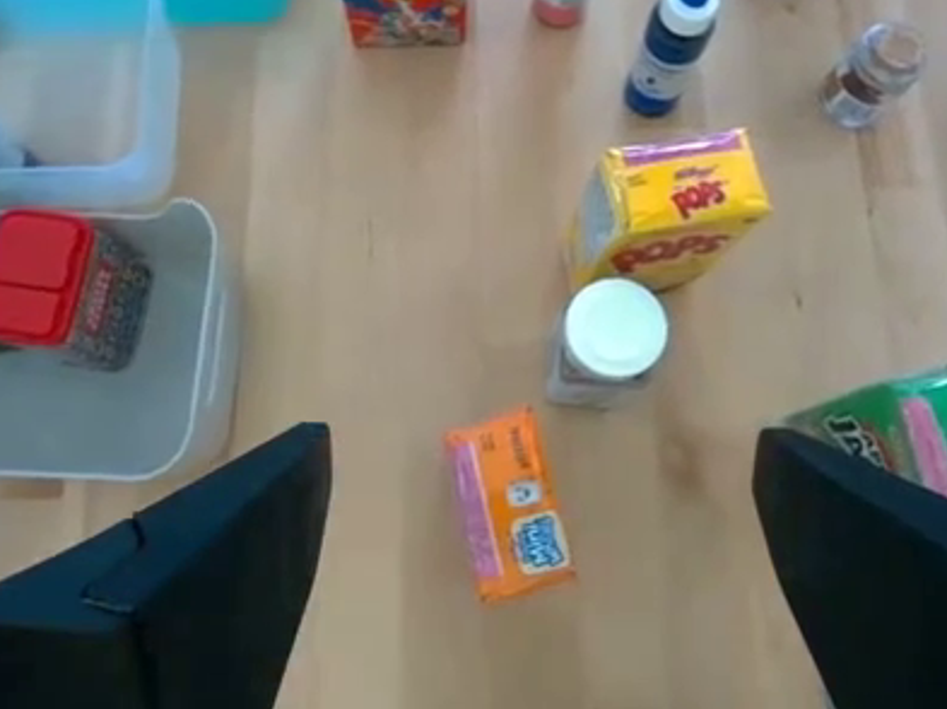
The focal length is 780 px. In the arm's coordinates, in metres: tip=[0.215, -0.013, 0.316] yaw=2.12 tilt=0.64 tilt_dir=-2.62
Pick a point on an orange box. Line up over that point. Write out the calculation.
Orange box: at (512, 502)
Spot straight below the gripper: (489, 524)
Offset right in the image ≈ 0.009 m
Offset up in the image ≈ 0.009 m
Image right, in the arm's axes = (cos(yaw), sin(yaw)) = (cos(2.12), sin(2.12)) = (-0.522, 0.853)
Image up, in the arm's axes = (-sin(yaw), cos(yaw)) = (-0.853, -0.522)
Move = offset right * image right + offset up * image up = 0.009 * (-0.522, 0.853) + 0.009 * (-0.853, -0.522) = (-0.012, 0.003) m
New position = tip + move = (0.215, -0.013) + (-0.012, 0.003) = (0.203, -0.010) m
Length of the move = sqrt((-0.012)^2 + 0.003^2) = 0.012 m
Lined up before moving (within 0.02 m)? 0.012 < 0.02, so yes
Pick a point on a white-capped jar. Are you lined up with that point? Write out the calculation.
White-capped jar: at (613, 341)
Spot straight below the gripper: (489, 524)
Offset right in the image ≈ 0.055 m
Offset up in the image ≈ 0.079 m
Image right, in the arm's axes = (cos(yaw), sin(yaw)) = (cos(2.12), sin(2.12)) = (-0.522, 0.853)
Image up, in the arm's axes = (-sin(yaw), cos(yaw)) = (-0.853, -0.522)
Move = offset right * image right + offset up * image up = 0.055 * (-0.522, 0.853) + 0.079 * (-0.853, -0.522) = (-0.096, 0.006) m
New position = tip + move = (0.215, -0.013) + (-0.096, 0.006) = (0.119, -0.007) m
Length of the move = sqrt((-0.096)^2 + 0.006^2) = 0.096 m
Lined up (within 0.02 m)? 0.096 >= 0.02, so no
